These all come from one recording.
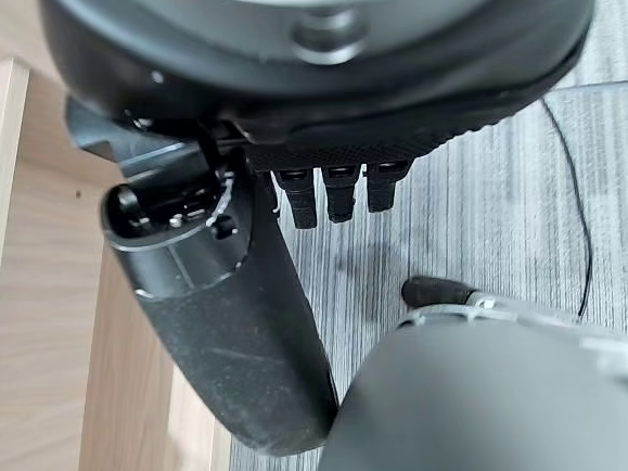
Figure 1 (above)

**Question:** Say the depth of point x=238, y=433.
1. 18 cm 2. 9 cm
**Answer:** 2

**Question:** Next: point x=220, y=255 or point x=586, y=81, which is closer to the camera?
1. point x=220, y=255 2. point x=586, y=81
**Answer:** 1

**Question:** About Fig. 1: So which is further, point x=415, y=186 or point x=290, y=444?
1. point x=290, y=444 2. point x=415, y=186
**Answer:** 2

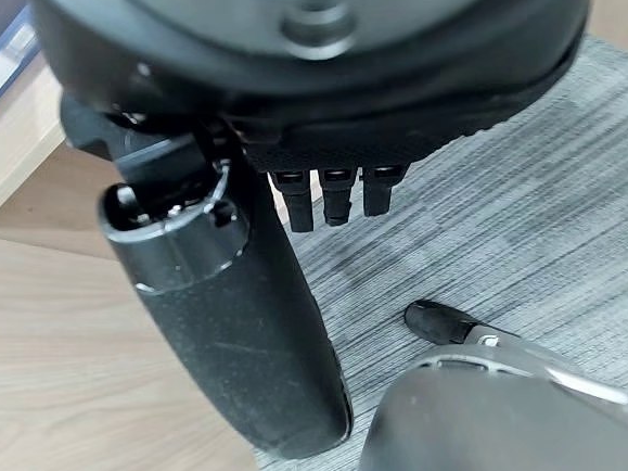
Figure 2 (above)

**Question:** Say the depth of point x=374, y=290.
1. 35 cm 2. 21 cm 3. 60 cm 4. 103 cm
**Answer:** 3

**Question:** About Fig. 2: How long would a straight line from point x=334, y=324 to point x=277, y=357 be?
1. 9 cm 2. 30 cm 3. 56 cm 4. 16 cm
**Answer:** 3

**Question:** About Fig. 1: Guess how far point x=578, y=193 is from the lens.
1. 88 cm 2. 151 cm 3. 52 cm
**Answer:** 3

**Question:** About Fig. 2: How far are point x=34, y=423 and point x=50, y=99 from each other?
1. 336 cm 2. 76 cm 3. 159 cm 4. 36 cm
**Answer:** 4

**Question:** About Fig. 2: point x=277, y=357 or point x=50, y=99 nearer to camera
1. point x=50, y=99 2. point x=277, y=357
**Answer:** 2

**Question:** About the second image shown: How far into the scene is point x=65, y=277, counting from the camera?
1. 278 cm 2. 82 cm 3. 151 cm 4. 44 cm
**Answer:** 4

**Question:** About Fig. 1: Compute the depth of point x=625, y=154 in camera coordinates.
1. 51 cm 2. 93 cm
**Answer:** 1

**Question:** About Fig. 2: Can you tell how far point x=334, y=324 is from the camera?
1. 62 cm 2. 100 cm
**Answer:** 1

